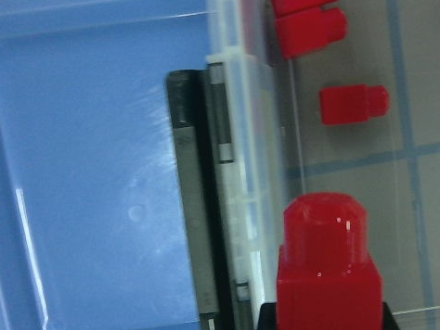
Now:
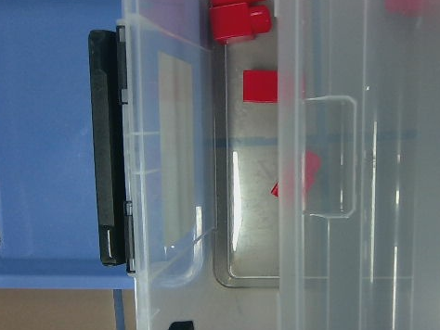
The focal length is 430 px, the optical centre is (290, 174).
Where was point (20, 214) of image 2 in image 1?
[68, 286]
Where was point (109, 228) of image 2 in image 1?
[212, 316]
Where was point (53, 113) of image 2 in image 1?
[92, 164]
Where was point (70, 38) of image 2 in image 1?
[102, 72]
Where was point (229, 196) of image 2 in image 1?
hidden
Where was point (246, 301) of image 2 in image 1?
out of view
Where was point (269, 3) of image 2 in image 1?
[340, 3]
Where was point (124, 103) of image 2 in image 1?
[227, 161]
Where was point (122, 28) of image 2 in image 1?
[216, 66]
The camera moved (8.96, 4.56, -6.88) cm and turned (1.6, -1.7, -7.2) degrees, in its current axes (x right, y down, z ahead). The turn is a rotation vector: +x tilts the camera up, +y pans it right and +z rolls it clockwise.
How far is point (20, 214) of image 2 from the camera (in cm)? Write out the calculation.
Same point in image 1: (68, 286)
Lens distortion: small
Without the rotation = (68, 286) rotated by (-1.6, 1.7, 7.2) degrees = (70, 269)
Disparity in y = 269 - 214 = 55 px
Pixels from centre = 269 - 174 = 95 px
Depth = (focal length * move down - pixels from centre * move ahead) / disparity = (430 * 4.56 - 95 * (-6.88)) / 55 = (1960.8 - (-653.6)) / 55 = 2614.4 / 55 = 47.5 cm
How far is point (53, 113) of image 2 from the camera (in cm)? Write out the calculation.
Same point in image 1: (92, 164)
Lens distortion: small
Without the rotation = (92, 164) rotated by (-1.6, 1.7, 7.2) degrees = (109, 152)
Disparity in x = 109 - 53 = 56 px
Pixels from centre = 109 - 290 = -181 px
Depth = (focal length * move right - pixels from centre * move ahead) / disparity = (430 * 8.96 - (-181) * (-6.88)) / 56 = (3852.8 - 1245.28) / 56 = 2607.52 / 56 = 46.6 cm
